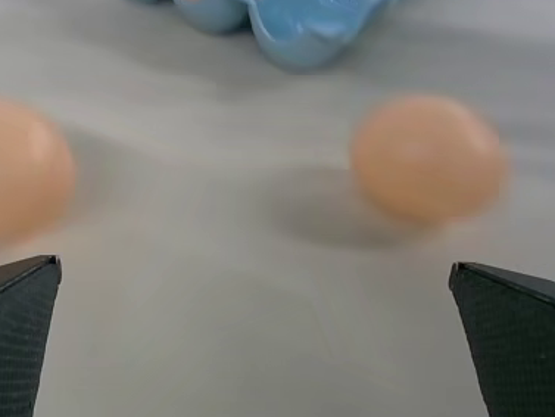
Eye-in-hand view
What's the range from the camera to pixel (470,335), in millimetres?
It's about 101 mm away.
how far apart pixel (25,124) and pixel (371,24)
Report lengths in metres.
0.21 m
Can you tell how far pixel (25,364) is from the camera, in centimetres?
The camera is 8 cm from pixel (25,364).
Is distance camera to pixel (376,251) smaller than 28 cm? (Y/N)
Y
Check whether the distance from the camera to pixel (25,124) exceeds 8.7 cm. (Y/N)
Y
